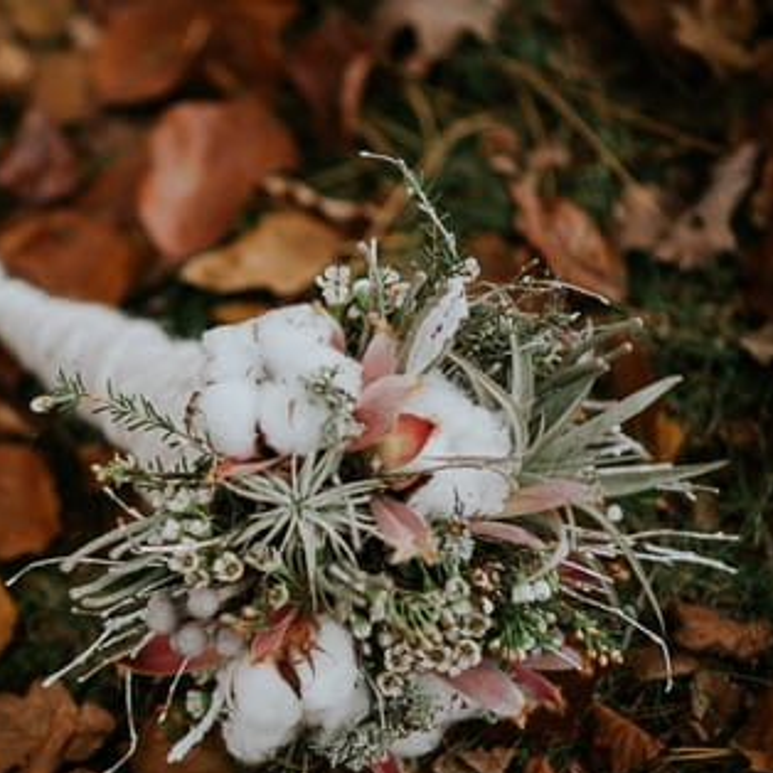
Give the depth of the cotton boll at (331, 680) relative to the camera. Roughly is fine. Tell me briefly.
Approximately 572 mm.
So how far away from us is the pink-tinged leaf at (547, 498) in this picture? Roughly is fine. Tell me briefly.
568 mm or so.
